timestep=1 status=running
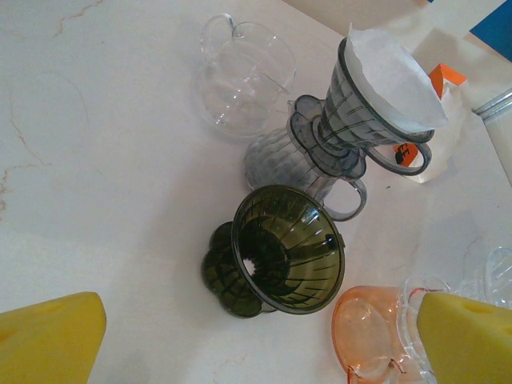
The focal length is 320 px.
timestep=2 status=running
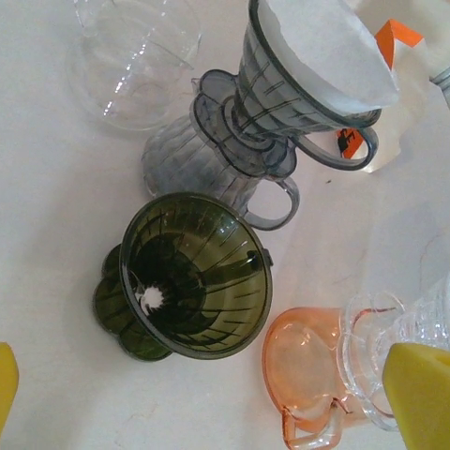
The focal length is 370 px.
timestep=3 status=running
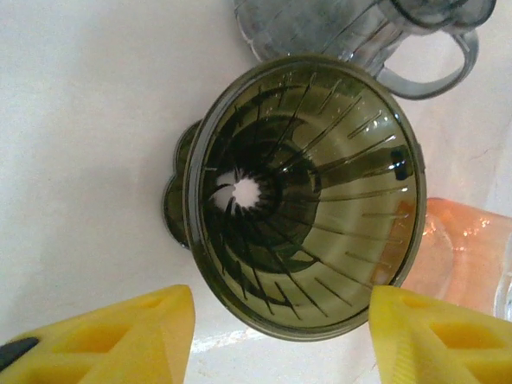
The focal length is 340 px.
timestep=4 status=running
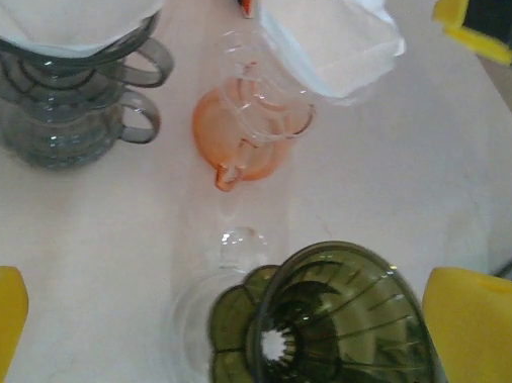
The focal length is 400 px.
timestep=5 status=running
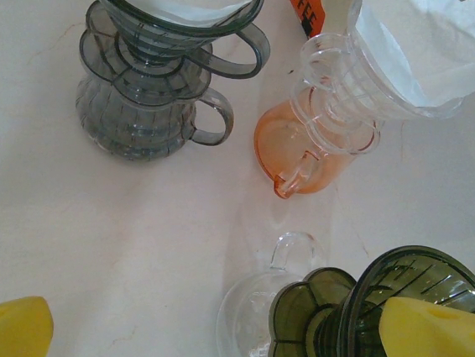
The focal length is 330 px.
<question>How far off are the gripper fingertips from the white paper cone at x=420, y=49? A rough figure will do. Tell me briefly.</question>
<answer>I'd put it at 227mm.</answer>
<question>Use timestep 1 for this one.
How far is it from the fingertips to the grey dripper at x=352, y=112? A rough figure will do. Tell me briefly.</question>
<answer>Something like 182mm.</answer>
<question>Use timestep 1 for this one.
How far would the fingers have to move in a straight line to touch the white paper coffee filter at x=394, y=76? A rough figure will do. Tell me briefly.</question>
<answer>Estimated at 216mm.</answer>
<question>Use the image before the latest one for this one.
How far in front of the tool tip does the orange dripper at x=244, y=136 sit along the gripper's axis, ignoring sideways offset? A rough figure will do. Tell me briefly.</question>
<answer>The orange dripper at x=244, y=136 is 239mm ahead.</answer>
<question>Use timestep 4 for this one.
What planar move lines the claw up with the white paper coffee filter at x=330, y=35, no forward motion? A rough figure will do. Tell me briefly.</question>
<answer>Correction is 71mm to the right and 21mm up.</answer>
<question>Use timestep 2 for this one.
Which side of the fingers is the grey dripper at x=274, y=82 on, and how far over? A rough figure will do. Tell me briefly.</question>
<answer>Around 40mm to the right.</answer>
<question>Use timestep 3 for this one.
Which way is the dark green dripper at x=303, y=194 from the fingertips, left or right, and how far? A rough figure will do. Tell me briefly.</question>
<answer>12mm to the right or so.</answer>
